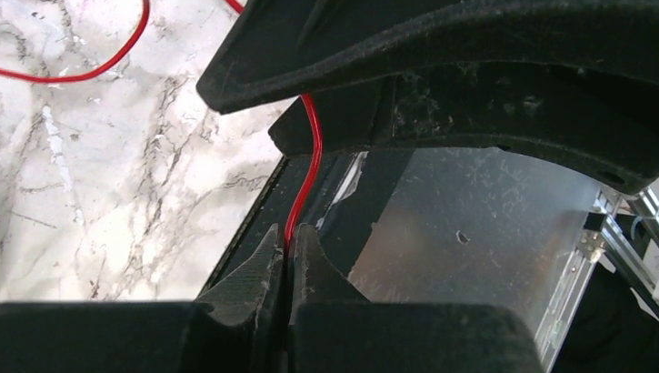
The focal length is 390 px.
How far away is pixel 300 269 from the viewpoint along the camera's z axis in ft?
0.317

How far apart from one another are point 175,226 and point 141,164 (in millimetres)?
58

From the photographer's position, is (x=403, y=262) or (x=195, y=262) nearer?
(x=195, y=262)

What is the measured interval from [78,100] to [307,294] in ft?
0.899

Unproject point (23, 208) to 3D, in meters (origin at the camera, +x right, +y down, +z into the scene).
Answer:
(-0.214, 0.016, 0.263)

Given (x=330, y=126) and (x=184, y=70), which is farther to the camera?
(x=184, y=70)

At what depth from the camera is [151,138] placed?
0.991 ft

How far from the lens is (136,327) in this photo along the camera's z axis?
0.032 metres

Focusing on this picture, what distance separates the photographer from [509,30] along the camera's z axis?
7.0 centimetres

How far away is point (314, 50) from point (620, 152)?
84 mm

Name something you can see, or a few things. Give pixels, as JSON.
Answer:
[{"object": "wire", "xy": [314, 155]}]

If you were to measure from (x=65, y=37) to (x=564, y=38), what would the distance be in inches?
12.18

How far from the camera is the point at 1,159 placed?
25.4 centimetres

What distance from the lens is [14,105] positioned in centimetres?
25.4

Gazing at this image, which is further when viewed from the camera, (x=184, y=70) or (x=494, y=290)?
(x=494, y=290)

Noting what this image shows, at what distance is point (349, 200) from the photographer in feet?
1.336

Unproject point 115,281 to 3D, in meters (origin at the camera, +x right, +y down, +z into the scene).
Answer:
(-0.168, 0.075, 0.301)

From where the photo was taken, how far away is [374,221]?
1.402ft
